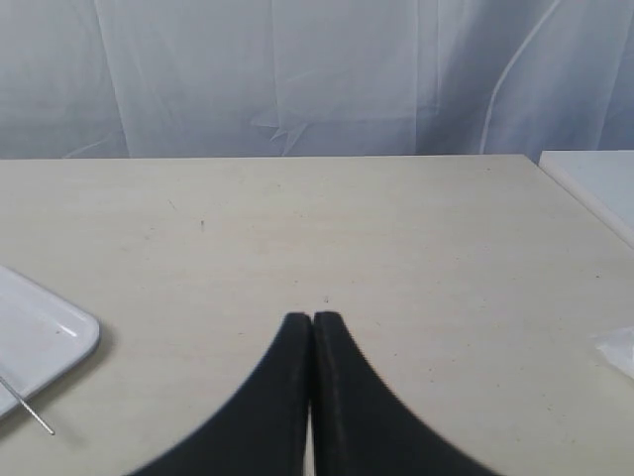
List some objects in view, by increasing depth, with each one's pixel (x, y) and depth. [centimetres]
1. clear plastic bag: [616, 346]; 36.9 cm
2. white plastic tray: [43, 335]; 37.6 cm

